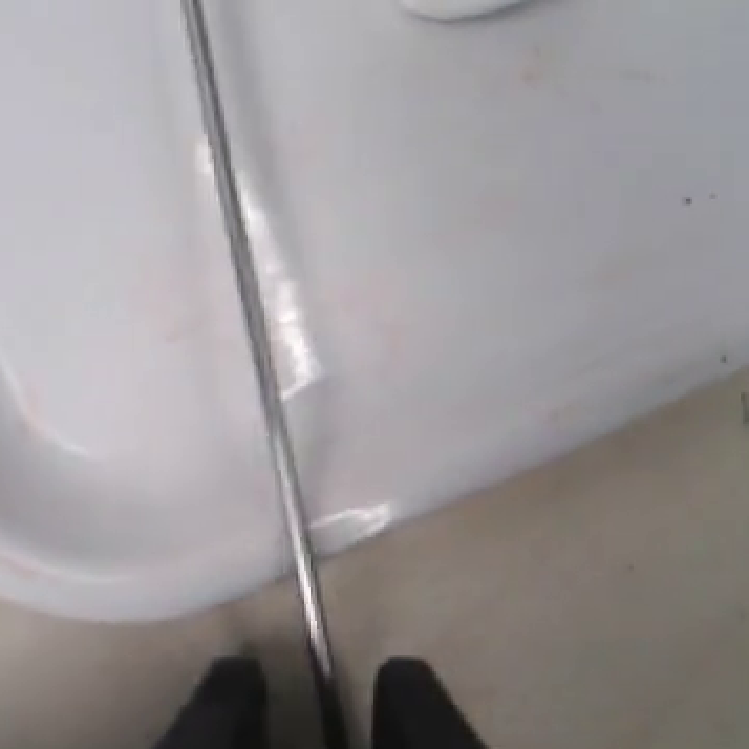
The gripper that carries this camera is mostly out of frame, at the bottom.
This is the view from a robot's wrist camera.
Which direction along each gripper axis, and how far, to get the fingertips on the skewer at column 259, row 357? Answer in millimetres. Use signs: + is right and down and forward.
[-8, -38, +23]
